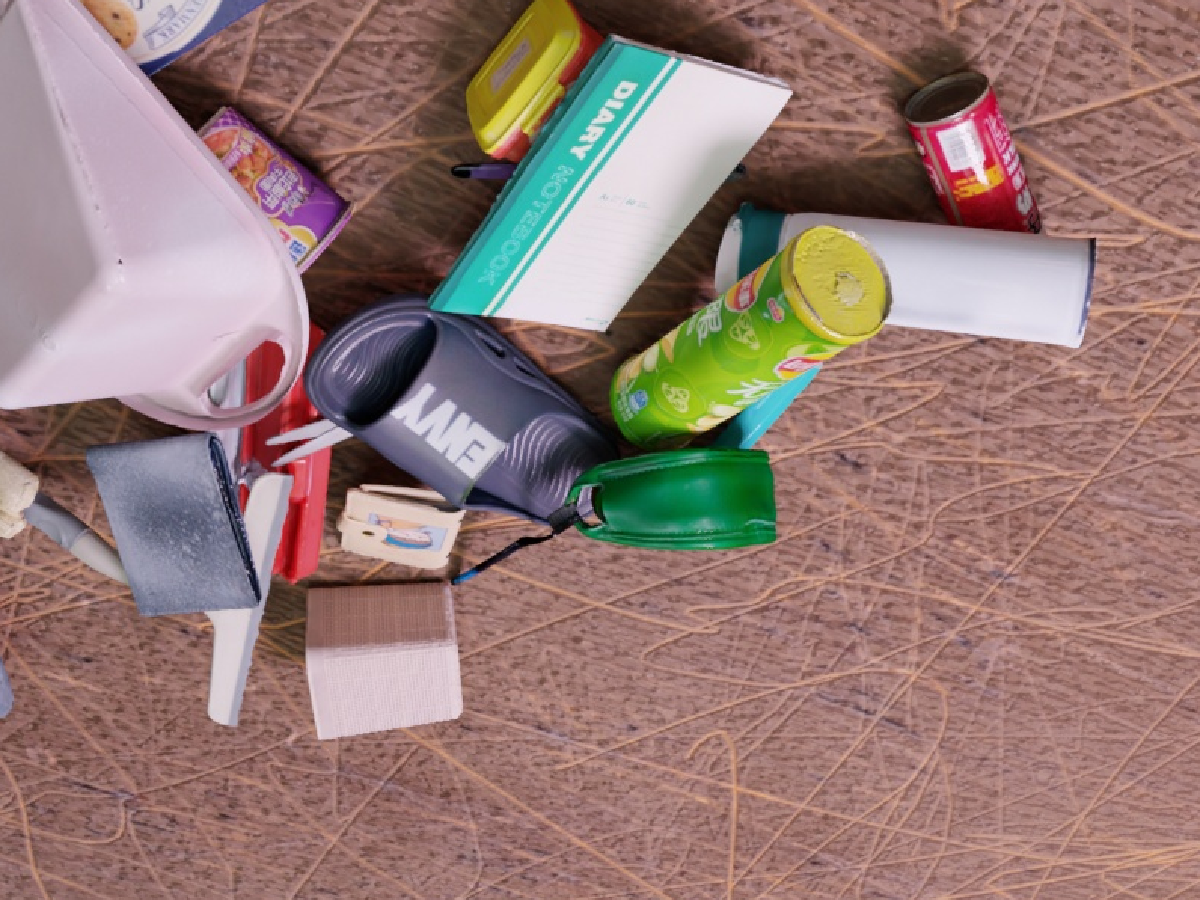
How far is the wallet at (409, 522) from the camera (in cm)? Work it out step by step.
Opposite edges: (342, 510), (456, 537)
Real span parallel to the image plane ≈ 8.4 cm
Apparent span = √((456 − 342)² + (537 − 510)²) = 117 px
Focal length ≈ 1380 px
Distance = focal length × real span ÷ apparent span = 1380 × 8.4 ÷ 117 = 99.1 cm
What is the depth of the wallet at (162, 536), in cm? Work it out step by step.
Opposite edges: (151, 440), (198, 612)
Real span parallel to the image plane ≈ 11.5 cm
Apparent span = √((198 − 151)² + (612 − 440)²) = 178 px
Distance = focal length × real span ÷ apparent span = 1380 × 11.5 ÷ 178 = 89.2 cm
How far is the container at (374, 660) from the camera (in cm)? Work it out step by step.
Opposite edges: (305, 664), (460, 664)
Real span parallel to the image plane ≈ 11.8 cm
Apparent span = 460 − 305 = 155 px
Distance = focal length × real span ÷ apparent span = 1380 × 11.8 ÷ 155 = 105.1 cm
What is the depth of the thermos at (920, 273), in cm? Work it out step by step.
Opposite edges: (719, 249), (1092, 295)
Real span parallel to the image plane ≈ 23.5 cm
Apparent span = √((1092 − 719)² + (295 − 249)²) = 376 px
Distance = focal length × real span ÷ apparent span = 1380 × 23.5 ÷ 376 = 86.2 cm
